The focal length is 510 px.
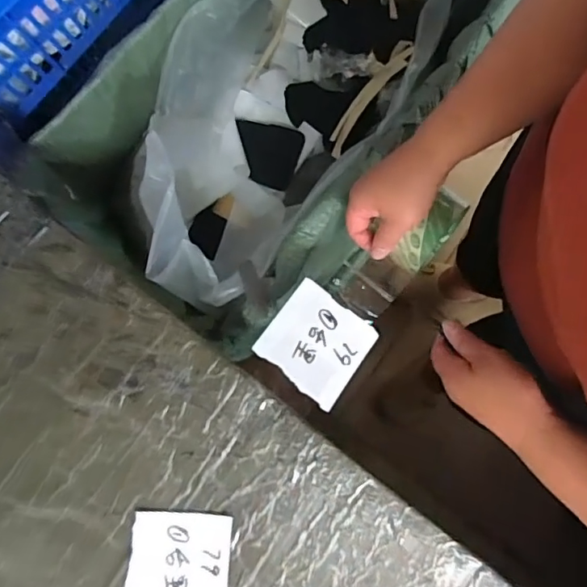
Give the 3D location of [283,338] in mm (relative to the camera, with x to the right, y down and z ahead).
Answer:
(-8, 38, 496)

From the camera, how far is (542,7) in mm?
323

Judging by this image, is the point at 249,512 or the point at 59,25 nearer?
the point at 249,512

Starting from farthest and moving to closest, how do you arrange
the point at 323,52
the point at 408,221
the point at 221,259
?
1. the point at 221,259
2. the point at 323,52
3. the point at 408,221

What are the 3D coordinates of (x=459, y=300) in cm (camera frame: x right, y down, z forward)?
(39.8, 1.0, 121.0)

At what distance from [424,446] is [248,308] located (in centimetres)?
71.6

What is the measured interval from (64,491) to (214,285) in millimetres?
226

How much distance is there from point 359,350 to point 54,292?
289 millimetres

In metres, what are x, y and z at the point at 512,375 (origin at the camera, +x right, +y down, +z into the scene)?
(0.175, 0.062, 0.412)

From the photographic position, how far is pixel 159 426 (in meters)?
0.487

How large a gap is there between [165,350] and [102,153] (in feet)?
1.144

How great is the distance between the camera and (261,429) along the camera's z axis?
0.480 m

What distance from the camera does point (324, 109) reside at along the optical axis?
702 millimetres

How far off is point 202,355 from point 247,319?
97 mm

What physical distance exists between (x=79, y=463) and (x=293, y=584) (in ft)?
0.694

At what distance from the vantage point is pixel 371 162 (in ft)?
1.864

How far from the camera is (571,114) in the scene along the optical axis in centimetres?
25.7

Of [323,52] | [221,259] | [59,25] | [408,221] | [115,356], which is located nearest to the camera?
[408,221]

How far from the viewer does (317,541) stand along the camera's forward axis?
18.84 inches

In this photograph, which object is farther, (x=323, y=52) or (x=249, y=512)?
(x=323, y=52)

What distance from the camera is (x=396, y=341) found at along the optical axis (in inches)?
46.81

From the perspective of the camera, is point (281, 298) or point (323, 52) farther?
point (323, 52)

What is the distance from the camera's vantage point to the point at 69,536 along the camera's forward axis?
0.487m
